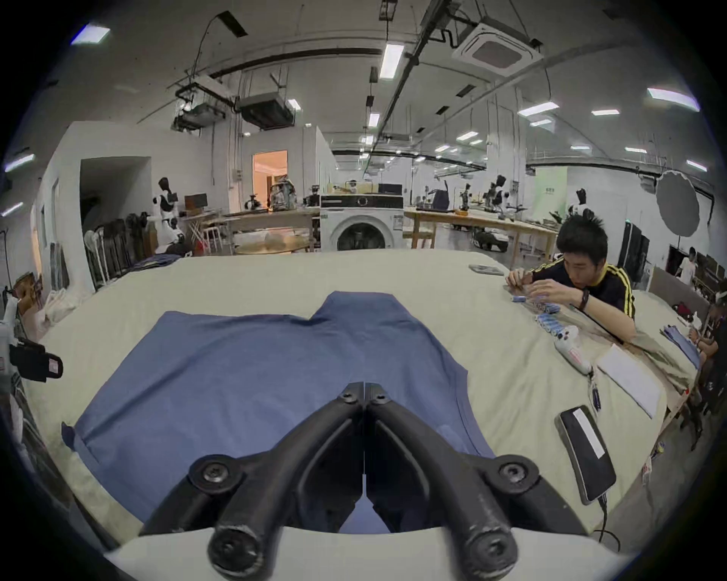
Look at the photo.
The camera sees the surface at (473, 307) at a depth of 53.0 cm.
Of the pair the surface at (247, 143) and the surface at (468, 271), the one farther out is the surface at (247, 143).
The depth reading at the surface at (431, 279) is 70.3 cm.
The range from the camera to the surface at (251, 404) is 26.0 cm.
